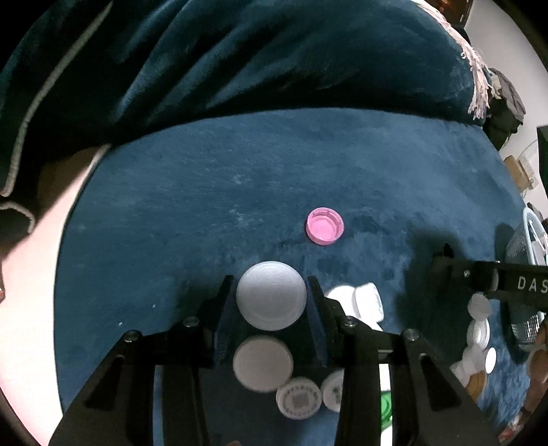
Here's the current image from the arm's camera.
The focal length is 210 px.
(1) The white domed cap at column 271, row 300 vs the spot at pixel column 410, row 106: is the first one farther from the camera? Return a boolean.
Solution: False
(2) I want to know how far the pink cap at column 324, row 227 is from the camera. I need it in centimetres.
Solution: 16.9
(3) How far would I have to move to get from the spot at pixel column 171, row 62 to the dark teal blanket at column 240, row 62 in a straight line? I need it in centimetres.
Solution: 8.2
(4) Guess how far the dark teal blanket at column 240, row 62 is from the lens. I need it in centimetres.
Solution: 18.9
